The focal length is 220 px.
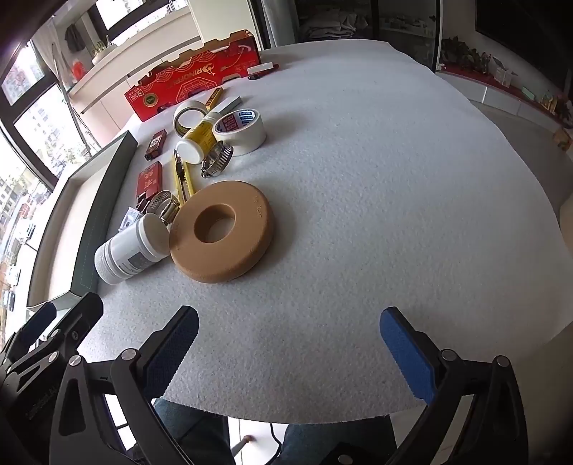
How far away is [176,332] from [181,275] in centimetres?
8.1

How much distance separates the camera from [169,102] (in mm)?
341

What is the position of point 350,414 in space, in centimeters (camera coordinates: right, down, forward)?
(3.4, 9.7, 9.4)

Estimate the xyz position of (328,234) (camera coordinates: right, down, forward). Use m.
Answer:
(0.027, -0.007, 0.151)

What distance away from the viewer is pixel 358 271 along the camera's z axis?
0.135 meters

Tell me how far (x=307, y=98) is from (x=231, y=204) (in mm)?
202

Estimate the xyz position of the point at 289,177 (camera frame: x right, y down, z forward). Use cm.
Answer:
(0.1, -5.7, 18.2)

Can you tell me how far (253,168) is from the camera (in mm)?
196

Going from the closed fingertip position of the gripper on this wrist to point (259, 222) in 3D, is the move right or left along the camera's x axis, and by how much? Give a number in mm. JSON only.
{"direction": "left", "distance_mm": 21}

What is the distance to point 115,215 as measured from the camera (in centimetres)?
21.2

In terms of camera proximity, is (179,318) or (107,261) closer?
(179,318)

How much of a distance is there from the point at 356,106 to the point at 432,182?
14.2 cm

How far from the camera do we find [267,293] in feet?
0.454

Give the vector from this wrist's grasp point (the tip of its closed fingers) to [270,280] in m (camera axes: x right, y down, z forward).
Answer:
(-0.013, -0.013, 0.013)

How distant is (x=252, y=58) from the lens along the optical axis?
30.8cm

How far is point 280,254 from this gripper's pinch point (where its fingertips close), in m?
0.037

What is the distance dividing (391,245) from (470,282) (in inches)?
2.64

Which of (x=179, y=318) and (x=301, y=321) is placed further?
(x=301, y=321)

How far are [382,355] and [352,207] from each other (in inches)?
4.14

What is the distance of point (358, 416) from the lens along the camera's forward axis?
93mm

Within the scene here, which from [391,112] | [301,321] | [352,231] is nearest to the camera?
[301,321]

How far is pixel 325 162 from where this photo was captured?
0.184m

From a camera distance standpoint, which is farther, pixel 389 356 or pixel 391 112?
pixel 391 112

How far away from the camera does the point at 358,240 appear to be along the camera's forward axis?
145mm

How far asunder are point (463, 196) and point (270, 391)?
0.695 feet

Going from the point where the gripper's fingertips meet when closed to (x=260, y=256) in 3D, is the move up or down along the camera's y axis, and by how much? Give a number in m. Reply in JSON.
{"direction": "up", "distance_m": 0.029}

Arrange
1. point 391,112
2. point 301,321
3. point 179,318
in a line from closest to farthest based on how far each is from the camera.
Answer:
1. point 179,318
2. point 301,321
3. point 391,112
